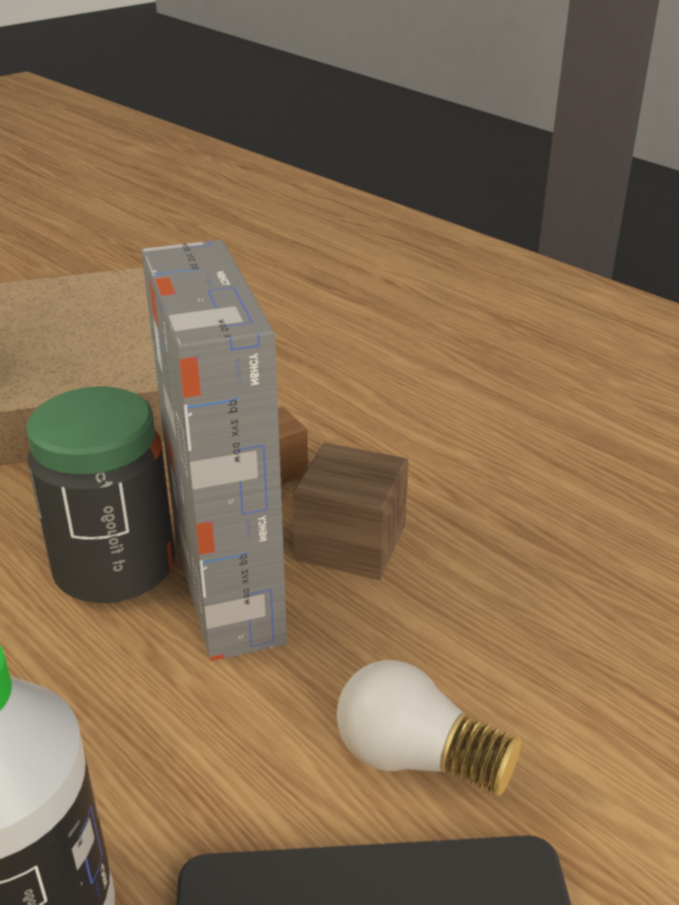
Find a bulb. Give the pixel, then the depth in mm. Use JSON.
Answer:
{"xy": [420, 728], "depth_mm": 405}

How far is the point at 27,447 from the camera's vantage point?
2.024ft

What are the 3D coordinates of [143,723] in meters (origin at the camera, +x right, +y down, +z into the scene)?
(-0.090, 0.124, 0.453)

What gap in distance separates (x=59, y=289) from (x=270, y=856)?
48.3 centimetres

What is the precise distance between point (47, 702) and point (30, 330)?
1.344 ft

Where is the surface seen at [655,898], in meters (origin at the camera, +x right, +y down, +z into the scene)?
(0.122, 0.173, 0.383)

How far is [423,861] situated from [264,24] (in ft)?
15.38

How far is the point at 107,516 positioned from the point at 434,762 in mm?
193

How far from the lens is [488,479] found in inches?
23.96

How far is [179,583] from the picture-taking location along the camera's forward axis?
20.87 inches

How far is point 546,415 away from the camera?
0.67 meters

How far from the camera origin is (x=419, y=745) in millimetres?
405

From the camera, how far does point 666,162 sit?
320.4cm

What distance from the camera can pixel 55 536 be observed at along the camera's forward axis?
492 millimetres

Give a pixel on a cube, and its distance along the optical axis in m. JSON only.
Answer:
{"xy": [350, 510], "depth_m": 0.511}

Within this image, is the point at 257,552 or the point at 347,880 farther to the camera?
the point at 257,552

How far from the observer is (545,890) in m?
0.38

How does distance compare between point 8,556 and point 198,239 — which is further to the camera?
point 198,239

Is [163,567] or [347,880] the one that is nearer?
[347,880]
